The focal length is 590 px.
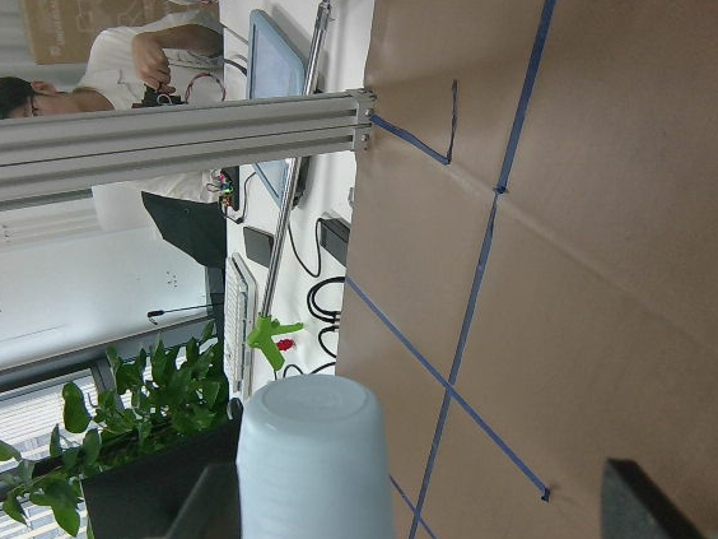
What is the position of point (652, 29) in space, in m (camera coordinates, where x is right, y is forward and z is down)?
(0.193, 0.382, -0.158)

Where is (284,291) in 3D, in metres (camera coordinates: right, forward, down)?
(-0.156, 1.250, 0.045)

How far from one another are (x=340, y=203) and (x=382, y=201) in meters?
0.253

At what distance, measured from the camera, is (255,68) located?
1.050 meters

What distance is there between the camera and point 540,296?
20.56 inches

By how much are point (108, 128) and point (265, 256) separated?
29.68 inches

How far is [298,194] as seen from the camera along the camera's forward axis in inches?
41.82

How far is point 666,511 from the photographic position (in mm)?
117

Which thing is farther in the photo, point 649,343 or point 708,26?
point 649,343

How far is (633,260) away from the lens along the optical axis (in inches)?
17.04

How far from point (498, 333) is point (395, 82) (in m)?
0.286

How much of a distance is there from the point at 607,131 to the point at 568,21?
0.292 feet

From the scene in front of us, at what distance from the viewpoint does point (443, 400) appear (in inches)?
27.34

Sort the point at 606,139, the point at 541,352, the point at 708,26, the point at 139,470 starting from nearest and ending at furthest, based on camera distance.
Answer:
the point at 708,26 < the point at 606,139 < the point at 541,352 < the point at 139,470

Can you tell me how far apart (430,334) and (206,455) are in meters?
0.636

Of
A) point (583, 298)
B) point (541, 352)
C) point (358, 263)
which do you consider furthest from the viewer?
point (358, 263)

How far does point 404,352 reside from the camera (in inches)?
29.31

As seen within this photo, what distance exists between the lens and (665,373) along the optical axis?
17.01 inches

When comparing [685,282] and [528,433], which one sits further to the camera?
[528,433]

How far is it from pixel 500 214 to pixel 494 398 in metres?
0.196

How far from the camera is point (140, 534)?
3.761 feet

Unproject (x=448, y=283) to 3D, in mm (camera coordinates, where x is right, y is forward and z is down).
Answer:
(96, 634, 15)

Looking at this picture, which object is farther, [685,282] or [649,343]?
[649,343]
